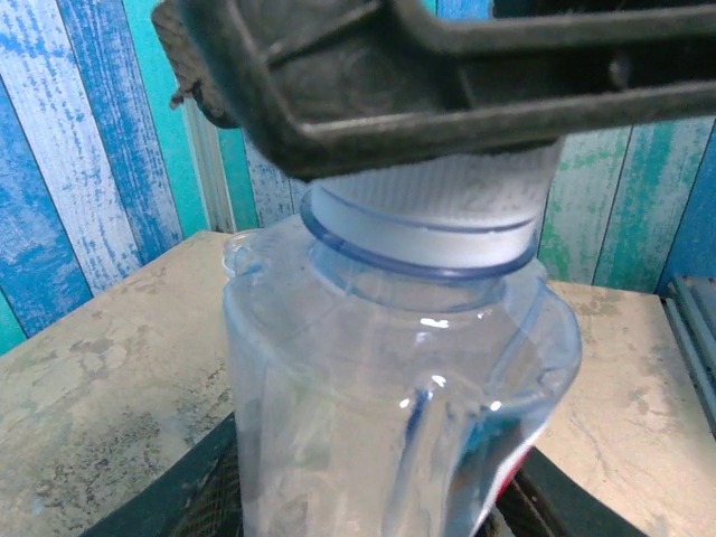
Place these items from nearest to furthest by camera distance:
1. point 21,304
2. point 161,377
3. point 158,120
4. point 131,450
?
point 131,450, point 161,377, point 21,304, point 158,120

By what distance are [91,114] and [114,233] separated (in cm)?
16.2

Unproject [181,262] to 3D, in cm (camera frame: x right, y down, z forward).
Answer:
(-27.5, -1.0, 67.2)

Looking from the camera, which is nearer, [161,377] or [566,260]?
[161,377]

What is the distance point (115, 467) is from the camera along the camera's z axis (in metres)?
0.358

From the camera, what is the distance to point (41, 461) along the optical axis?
365 mm

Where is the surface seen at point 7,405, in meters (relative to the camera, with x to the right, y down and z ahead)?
(-0.344, 0.133, 0.421)

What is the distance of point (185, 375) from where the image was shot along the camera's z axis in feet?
1.478

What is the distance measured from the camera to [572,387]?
417mm

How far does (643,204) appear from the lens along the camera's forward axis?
21.96 inches

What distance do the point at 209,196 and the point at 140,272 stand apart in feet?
0.662

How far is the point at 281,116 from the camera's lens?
2.9cm

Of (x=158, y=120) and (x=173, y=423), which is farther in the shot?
(x=158, y=120)

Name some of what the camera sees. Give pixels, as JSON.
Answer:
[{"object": "white cap", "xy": [448, 207]}, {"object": "clear bottle", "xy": [369, 393]}]

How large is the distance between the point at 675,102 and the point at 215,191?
0.806m

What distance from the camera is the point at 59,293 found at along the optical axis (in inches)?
22.10

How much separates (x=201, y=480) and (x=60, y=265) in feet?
2.021

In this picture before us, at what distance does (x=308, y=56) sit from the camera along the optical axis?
0.029 m
